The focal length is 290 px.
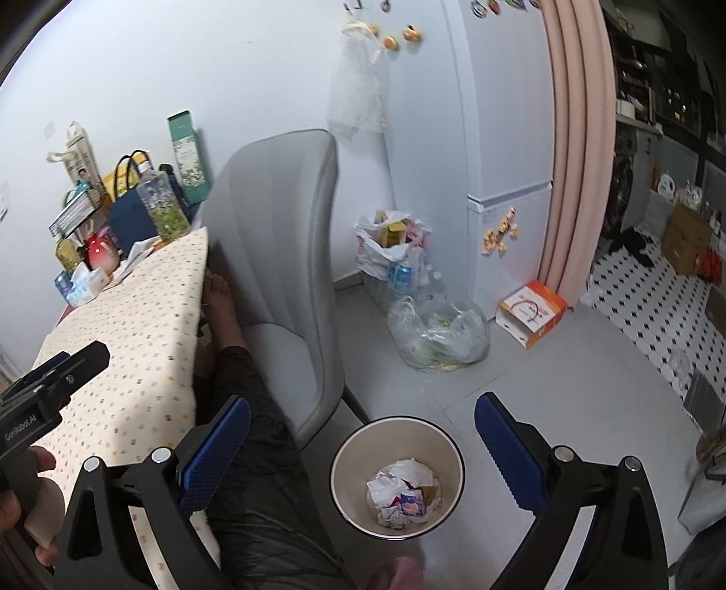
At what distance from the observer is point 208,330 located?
2.100 ft

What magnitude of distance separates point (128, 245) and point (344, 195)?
87.1 centimetres

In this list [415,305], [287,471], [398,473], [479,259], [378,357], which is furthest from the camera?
[378,357]

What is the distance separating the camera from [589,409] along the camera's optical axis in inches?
29.03

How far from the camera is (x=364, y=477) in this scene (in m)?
0.575

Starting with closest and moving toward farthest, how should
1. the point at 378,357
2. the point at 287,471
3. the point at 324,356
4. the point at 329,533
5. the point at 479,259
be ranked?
the point at 287,471, the point at 324,356, the point at 329,533, the point at 479,259, the point at 378,357

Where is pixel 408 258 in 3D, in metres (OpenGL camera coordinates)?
(0.171, 0.135, -1.049)

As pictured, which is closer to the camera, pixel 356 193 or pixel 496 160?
pixel 496 160

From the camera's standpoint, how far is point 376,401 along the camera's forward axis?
0.976m

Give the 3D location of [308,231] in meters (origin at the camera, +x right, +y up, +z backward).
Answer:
(-0.075, 0.088, -0.384)

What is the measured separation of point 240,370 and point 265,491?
0.288 m

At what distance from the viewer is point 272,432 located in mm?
409

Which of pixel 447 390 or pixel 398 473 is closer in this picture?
pixel 398 473

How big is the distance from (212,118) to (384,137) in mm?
690

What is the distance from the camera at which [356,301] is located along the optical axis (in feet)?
4.591

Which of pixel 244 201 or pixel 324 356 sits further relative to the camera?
pixel 244 201

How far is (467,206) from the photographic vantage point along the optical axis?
82.2cm

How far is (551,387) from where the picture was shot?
0.856 m

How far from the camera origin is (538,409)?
31.84 inches

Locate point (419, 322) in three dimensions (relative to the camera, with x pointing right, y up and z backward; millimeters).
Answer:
(193, -94, -964)

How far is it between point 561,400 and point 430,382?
51.8 centimetres

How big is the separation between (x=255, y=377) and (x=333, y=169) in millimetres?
418

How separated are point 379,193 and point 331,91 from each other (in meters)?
0.510
